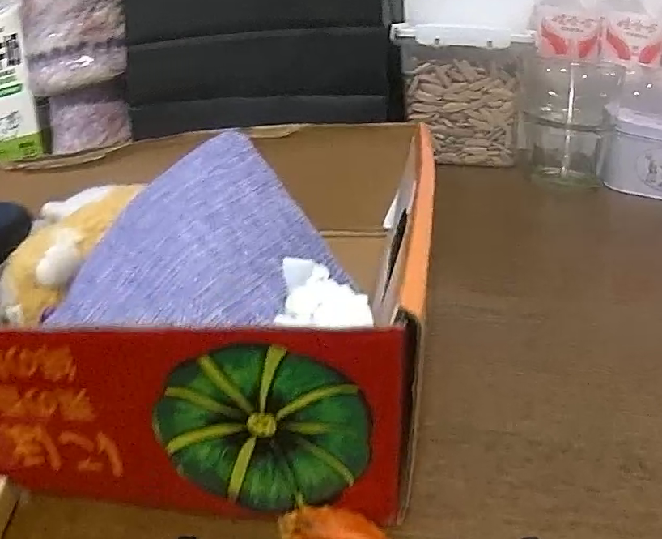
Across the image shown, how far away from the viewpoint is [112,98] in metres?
0.601

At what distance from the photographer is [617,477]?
0.590ft

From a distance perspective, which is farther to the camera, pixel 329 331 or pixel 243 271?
pixel 243 271

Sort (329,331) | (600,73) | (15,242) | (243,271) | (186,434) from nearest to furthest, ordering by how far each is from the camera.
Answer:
(329,331), (186,434), (243,271), (15,242), (600,73)

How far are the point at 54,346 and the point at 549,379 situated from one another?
185mm

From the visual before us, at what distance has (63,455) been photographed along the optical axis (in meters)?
0.170

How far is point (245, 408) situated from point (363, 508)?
47 millimetres

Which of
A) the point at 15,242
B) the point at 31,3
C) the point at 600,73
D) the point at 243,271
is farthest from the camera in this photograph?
the point at 31,3

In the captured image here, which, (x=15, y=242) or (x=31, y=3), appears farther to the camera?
(x=31, y=3)

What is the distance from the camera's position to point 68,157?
37.8cm

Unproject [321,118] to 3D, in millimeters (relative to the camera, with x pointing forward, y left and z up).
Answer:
(530, 9, 136)

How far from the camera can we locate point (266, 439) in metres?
0.154

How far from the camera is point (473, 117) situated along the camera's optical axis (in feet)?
1.661

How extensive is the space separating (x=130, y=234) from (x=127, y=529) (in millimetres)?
120

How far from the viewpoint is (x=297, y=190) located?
36.5cm

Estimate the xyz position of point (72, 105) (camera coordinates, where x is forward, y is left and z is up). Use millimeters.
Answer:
(589, 273, 186)

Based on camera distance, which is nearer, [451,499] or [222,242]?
[451,499]

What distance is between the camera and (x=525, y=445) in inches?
7.80

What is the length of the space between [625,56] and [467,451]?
456 millimetres

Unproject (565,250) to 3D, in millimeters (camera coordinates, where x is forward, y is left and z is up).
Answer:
(353, -143, 16)

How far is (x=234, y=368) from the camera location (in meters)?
0.144

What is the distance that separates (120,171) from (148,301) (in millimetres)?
180

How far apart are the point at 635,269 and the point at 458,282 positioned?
11.5 cm
